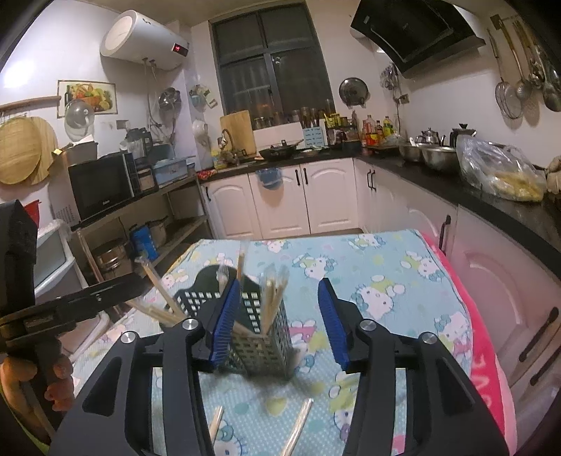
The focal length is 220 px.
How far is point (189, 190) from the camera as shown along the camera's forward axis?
5.593ft

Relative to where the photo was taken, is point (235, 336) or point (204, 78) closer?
point (235, 336)

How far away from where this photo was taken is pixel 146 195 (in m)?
1.092

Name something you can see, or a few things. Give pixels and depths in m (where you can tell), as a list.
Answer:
- water heater (144,39)
- black countertop (466,182)
- microwave (102,184): 0.762 m

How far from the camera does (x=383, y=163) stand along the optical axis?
0.862 m

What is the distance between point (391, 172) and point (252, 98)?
1850 millimetres

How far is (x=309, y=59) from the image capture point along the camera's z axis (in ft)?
5.575

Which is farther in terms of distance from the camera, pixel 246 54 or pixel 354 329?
pixel 246 54

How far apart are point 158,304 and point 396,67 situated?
2161 millimetres

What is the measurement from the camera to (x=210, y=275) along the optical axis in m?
0.293

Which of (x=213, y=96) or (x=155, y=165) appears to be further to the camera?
(x=213, y=96)

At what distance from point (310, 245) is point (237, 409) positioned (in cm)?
48.2

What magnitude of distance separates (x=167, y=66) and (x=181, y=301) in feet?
7.087

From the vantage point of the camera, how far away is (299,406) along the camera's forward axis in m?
0.213

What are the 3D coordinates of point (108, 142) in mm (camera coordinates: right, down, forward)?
(-1210, -627, 1075)

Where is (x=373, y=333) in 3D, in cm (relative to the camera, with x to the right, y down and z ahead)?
(3.6, 3.9, 6.9)

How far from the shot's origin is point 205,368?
0.204 feet

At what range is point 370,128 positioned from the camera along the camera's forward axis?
153.9 cm
